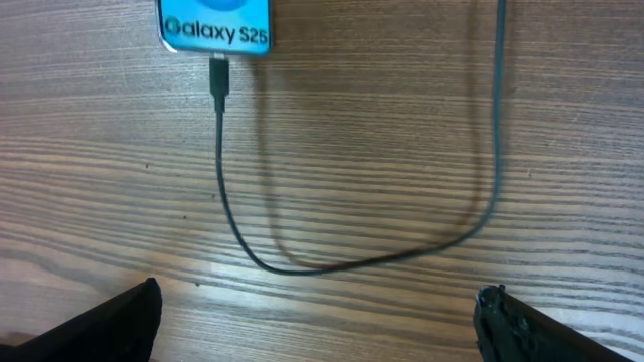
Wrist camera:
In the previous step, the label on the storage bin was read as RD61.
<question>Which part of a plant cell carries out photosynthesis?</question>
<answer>The chloroplast</answer>
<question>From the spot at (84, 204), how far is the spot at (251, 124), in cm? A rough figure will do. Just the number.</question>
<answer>18</answer>
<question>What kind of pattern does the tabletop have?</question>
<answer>Streaky wood grain</answer>
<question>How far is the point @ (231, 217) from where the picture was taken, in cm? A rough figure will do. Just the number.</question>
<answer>26</answer>
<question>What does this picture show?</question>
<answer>A wooden surface seen from above, with a dark cable lying across it and plugged into a device at the top edge, and black gripper fingers at the bottom corners.</answer>
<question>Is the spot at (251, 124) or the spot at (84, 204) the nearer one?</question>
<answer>spot at (251, 124)</answer>
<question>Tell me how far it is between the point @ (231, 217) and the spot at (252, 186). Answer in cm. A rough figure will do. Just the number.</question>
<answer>3</answer>
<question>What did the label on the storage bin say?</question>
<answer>RD61</answer>
